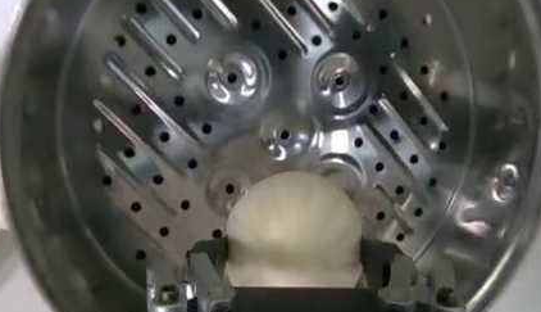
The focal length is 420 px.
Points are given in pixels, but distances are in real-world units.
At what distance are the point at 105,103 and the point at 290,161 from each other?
0.404 feet

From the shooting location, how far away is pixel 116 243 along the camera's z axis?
26.9 cm

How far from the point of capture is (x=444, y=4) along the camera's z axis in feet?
0.927

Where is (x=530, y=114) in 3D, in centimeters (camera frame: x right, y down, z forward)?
(15.7, -2.5, 25.1)

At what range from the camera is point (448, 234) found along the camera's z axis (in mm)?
305

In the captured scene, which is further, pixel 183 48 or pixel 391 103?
pixel 391 103

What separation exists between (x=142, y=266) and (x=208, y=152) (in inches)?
3.39

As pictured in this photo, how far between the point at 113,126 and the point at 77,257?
0.080m

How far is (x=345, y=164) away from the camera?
293 mm

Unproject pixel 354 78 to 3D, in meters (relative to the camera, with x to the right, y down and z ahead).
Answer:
(0.057, -0.052, 0.284)

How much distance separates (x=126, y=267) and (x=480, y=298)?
0.719ft

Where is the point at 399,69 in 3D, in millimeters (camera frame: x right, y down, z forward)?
(90, -60, 289)

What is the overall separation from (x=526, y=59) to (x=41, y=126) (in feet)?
0.915

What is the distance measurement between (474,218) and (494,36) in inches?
4.78

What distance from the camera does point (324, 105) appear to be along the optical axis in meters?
0.283

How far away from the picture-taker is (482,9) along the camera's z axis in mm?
258

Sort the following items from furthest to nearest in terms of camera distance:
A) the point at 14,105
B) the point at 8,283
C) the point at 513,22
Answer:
1. the point at 8,283
2. the point at 513,22
3. the point at 14,105

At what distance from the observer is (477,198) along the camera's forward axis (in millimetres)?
292

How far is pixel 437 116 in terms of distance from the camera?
302 mm

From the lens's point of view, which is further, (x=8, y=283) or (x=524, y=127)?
(x=8, y=283)

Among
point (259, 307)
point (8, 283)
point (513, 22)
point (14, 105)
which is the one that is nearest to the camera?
point (259, 307)

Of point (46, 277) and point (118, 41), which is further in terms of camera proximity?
point (118, 41)

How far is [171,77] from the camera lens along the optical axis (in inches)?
10.27
